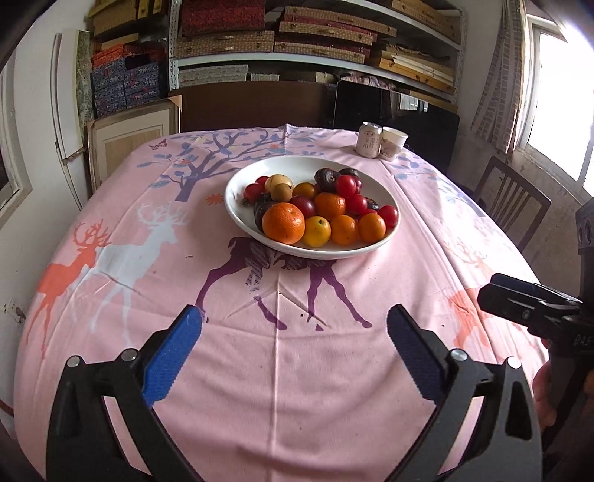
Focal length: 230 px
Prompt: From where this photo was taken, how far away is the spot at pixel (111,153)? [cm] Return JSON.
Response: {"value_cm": 94.8}

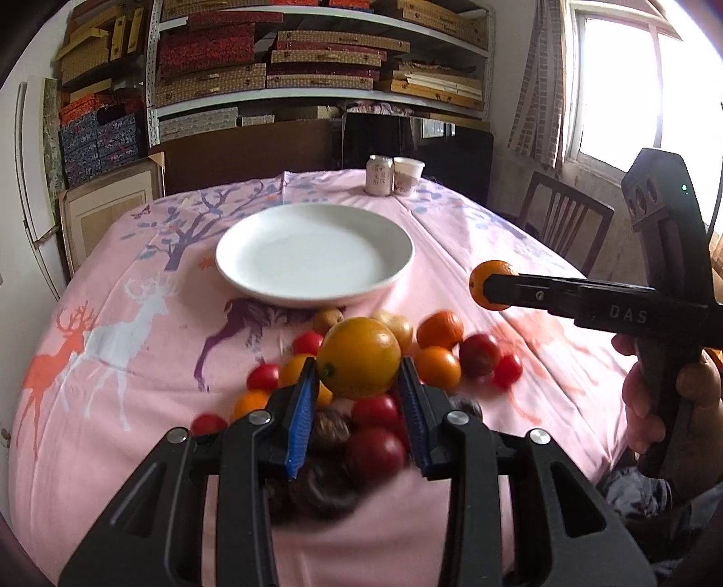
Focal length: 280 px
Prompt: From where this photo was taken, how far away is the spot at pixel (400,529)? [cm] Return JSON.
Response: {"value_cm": 12.4}

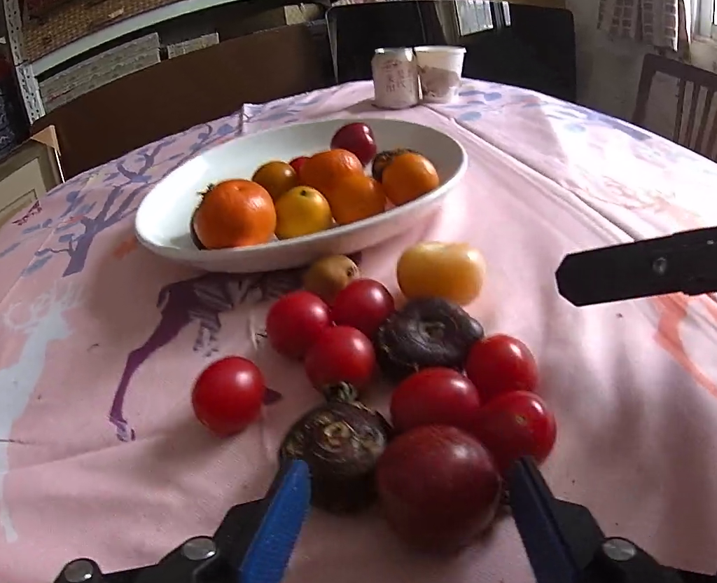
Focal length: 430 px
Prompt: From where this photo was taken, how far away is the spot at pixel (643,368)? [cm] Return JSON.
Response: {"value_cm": 16.2}

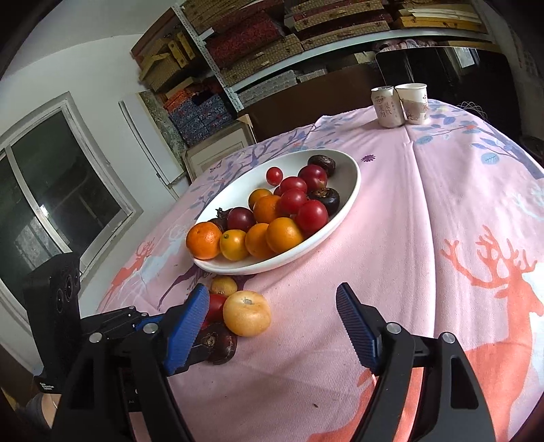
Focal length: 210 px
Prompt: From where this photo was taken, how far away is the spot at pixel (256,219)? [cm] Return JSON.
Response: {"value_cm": 25.5}

